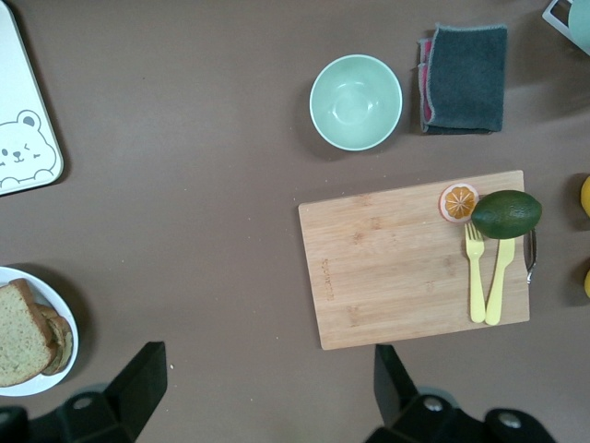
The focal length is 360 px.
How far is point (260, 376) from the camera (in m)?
0.599
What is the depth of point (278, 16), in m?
0.495
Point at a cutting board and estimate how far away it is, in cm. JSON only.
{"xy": [388, 263], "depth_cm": 54.1}
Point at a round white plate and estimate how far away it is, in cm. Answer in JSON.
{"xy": [46, 295], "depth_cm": 55.1}
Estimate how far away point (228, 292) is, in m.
0.573
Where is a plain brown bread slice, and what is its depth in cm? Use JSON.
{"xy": [28, 350], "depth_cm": 53.2}
